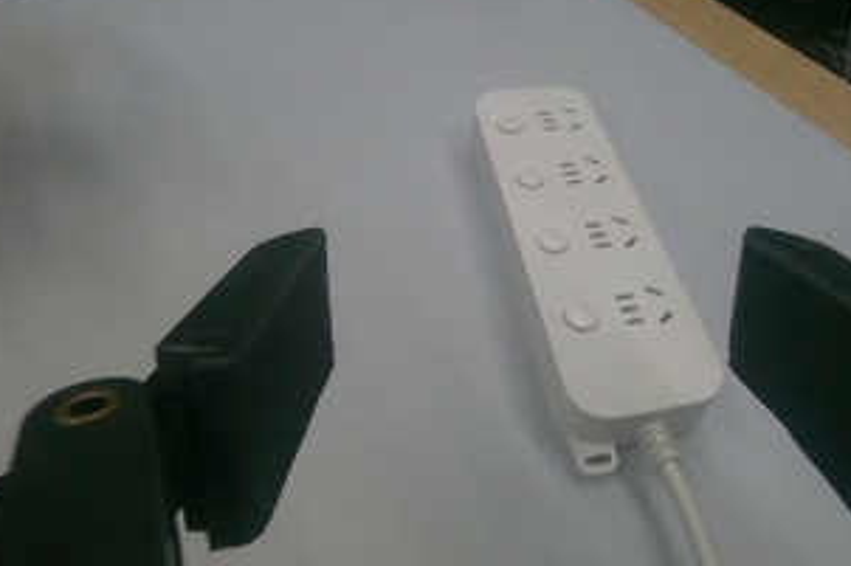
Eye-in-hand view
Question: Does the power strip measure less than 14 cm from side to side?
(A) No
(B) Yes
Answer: B

